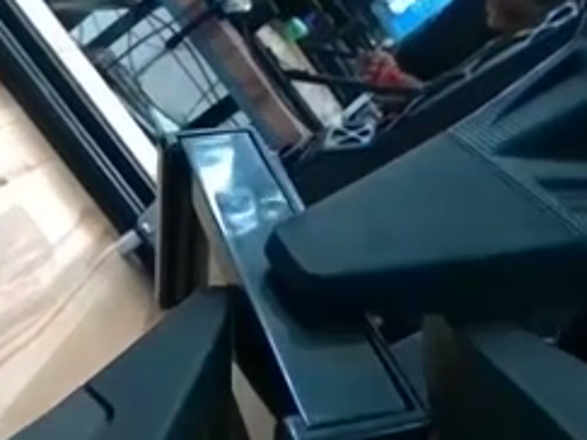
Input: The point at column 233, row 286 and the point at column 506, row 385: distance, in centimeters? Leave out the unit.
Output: 3.7
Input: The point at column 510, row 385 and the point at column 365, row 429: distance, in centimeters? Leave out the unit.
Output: 1.6
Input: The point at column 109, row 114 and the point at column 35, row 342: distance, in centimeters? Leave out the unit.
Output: 28.1
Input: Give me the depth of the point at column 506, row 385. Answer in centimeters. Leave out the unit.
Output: 7.8
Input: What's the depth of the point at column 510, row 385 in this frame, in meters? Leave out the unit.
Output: 0.077
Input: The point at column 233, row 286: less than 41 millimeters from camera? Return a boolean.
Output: False
